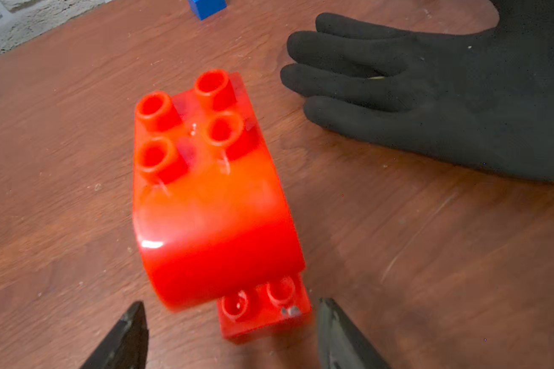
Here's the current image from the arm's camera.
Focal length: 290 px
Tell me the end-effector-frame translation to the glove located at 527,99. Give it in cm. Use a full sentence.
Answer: Along the gripper's own axes, the glove located at 527,99 is offset from the fingertips by 13.7 centimetres right, 4.9 centimetres up and 6.9 centimetres forward.
